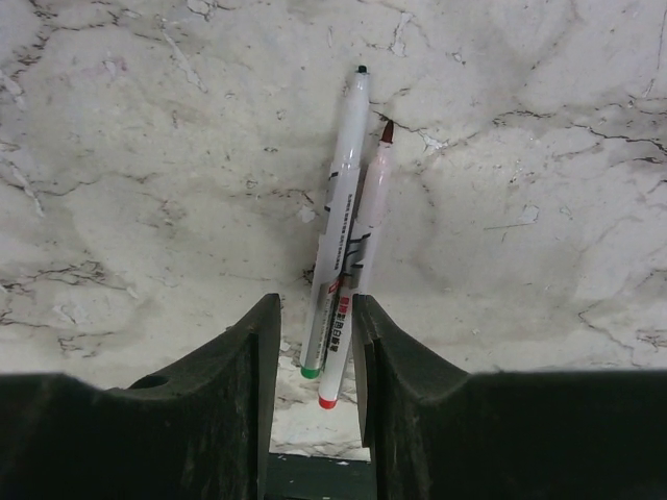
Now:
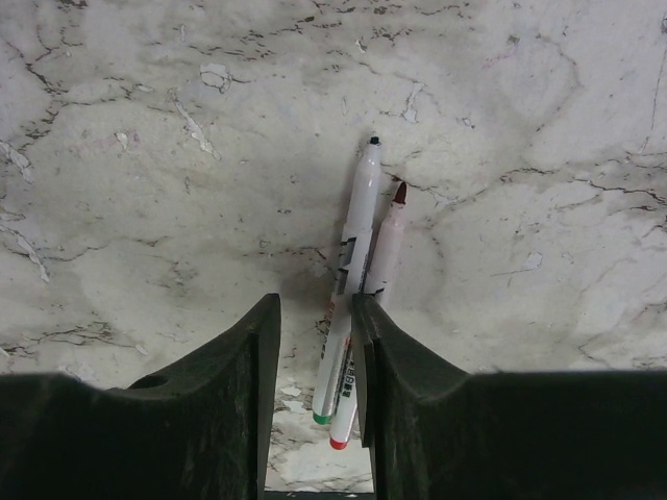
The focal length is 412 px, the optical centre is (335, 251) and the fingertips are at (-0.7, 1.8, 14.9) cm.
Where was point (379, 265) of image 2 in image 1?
[367, 210]
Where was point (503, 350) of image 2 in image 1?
[498, 313]
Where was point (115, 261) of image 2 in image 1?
[105, 198]
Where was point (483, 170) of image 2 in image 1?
[474, 111]
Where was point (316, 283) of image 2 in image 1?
[304, 228]
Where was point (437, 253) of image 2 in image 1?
[427, 202]
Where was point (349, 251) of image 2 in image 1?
[332, 186]
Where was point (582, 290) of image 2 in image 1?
[581, 250]
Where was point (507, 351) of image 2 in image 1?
[502, 314]
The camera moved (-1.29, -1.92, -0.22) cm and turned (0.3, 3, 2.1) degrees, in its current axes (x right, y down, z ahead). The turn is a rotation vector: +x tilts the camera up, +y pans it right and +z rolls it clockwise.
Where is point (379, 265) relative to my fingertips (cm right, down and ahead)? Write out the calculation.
Match in image 1: (367, 210)
Lens distortion: small
Without the rotation = (367, 210) rotated by (-0.3, -3, -2.1) degrees = (344, 212)
Parallax in y = 212 - 265 = -53 px
Pixels from centre = 212 - 251 = -39 px
Depth = (focal length · move down - pixels from centre · move ahead) / parallax = (412 · (-1.92) - (-39) · (-0.22)) / (-53) = (-791.04 - 8.58) / (-53) = -799.62 / (-53) = 15.1 cm
Right of the camera = (x - centre x) · depth / focal length = (379 - 335) · 15.1 / 412 = 1.6 cm
Down from the camera = (y - centre y) · depth / focal length = (265 - 251) · 15.1 / 412 = 0.5 cm
From the fingertips = (right, down, depth) - fingertips = (1.6, 0.5, 15.1) - (-0.7, 1.8, 14.9) = (2.3, -1.3, 0.2) cm
Would the fingertips close on that exact spot? maybe
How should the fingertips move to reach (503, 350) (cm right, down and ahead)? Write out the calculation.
Match in image 1: (498, 313)
Lens distortion: small
Without the rotation = (498, 313) rotated by (-0.3, -3, -2.1) degrees = (476, 308)
Parallax in y = 308 - 350 = -42 px
Pixels from centre = 308 - 251 = 57 px
Depth = (focal length · move down - pixels from centre · move ahead) / parallax = (412 · (-1.92) - 57 · (-0.22)) / (-42) = (-791.04 - (-12.54)) / (-42) = -778.5 / (-42) = 18.5 cm
Right of the camera = (x - centre x) · depth / focal length = (503 - 335) · 18.5 / 412 = 7.5 cm
Down from the camera = (y - centre y) · depth / focal length = (350 - 251) · 18.5 / 412 = 4.4 cm
From the fingertips = (right, down, depth) - fingertips = (7.5, 4.4, 18.5) - (-0.7, 1.8, 14.9) = (8.2, 2.6, 3.6) cm
Would the fingertips close on that exact spot? no
